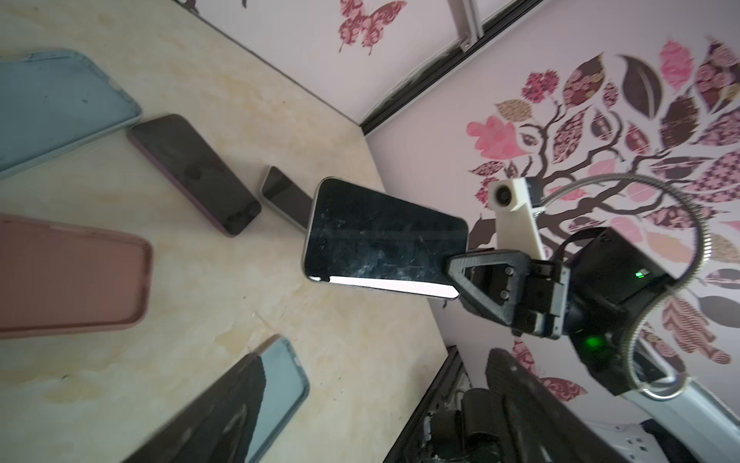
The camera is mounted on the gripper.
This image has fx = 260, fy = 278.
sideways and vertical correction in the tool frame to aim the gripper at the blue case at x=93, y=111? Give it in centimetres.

26.9 cm to the left, 6.4 cm up

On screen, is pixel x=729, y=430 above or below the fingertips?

below

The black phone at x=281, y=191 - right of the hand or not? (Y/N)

N

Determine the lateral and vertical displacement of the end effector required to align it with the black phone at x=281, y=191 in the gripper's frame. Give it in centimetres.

14.3 cm to the left, 5.7 cm down

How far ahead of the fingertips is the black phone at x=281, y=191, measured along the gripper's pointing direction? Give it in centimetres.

roughly 32.6 cm

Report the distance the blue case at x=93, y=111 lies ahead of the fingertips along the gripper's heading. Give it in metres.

roughly 0.209 m

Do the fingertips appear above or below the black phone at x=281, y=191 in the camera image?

below

